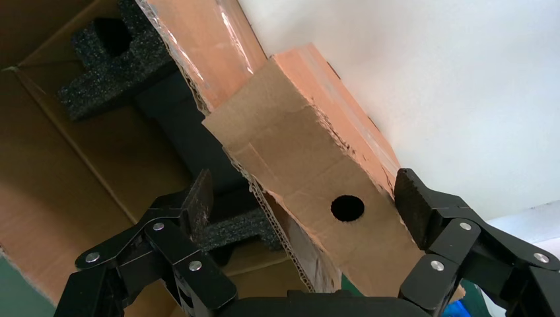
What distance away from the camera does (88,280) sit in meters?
0.083

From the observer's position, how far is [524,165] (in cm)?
39.7

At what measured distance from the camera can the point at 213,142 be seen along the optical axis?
48.1cm

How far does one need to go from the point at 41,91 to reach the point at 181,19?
0.320 meters

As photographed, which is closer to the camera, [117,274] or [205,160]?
[117,274]

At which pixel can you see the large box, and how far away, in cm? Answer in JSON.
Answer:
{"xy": [39, 164], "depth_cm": 35.2}

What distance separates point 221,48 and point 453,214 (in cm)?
20.5

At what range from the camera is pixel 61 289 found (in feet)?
1.059

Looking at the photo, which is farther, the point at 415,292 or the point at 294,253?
the point at 294,253

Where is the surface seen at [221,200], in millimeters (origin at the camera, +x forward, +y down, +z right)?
(492, 66, -101)

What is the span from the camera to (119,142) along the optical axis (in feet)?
1.476

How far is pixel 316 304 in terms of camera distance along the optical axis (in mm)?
72

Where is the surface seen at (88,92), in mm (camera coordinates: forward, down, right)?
(363, -89, -245)

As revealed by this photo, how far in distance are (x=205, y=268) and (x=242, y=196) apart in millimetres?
386

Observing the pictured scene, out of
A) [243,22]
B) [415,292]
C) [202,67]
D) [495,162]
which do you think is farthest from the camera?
[495,162]

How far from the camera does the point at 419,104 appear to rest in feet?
1.224

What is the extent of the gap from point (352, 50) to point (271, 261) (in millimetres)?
335

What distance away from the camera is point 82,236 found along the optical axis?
1.204 feet
